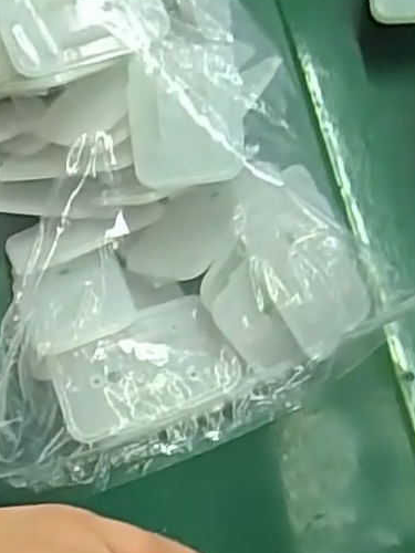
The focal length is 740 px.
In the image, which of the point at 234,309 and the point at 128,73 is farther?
the point at 128,73

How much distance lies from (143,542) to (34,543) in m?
0.036

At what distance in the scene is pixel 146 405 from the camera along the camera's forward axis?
27.1 centimetres

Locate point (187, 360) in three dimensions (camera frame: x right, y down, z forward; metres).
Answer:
(-0.007, 0.032, 0.277)

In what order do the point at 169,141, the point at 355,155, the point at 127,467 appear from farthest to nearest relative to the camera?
the point at 355,155 > the point at 169,141 > the point at 127,467

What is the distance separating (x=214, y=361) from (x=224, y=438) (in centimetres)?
2.9

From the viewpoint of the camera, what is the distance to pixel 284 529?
0.261m

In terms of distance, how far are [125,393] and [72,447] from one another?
0.092 feet

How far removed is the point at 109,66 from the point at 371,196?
5.16 inches

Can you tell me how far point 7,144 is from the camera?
13.03 inches

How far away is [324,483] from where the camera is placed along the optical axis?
26.6 cm

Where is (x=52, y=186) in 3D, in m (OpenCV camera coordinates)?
(-0.066, -0.038, 0.314)

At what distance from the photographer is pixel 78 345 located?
0.274 metres

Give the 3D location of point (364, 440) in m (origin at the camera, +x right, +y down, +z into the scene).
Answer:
(0.059, 0.062, 0.276)

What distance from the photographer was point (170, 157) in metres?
0.287

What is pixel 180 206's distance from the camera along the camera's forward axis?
0.313 m

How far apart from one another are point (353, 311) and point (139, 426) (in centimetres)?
9.2

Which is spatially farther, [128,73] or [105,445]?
[128,73]

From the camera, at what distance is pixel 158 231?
309 millimetres

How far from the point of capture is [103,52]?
30.8cm

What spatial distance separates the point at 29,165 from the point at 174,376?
11.8cm

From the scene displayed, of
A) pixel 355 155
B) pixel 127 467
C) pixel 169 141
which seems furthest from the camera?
pixel 355 155

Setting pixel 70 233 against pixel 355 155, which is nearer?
pixel 70 233
